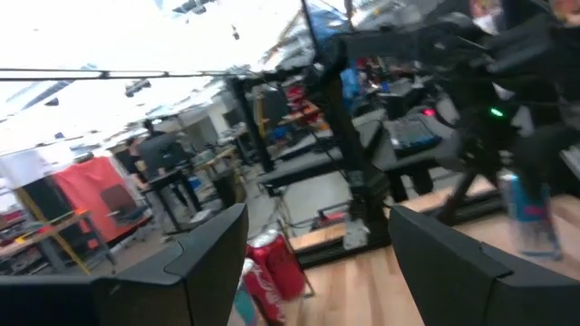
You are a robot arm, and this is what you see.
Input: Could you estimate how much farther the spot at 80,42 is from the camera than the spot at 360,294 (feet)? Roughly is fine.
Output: 9 feet
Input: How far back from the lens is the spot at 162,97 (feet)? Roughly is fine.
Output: 17 feet
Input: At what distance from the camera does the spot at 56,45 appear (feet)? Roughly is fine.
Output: 10 feet
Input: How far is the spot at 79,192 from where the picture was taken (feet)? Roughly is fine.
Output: 15 feet
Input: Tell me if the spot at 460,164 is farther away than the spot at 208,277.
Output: yes
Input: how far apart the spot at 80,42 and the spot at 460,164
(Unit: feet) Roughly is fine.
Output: 14 feet
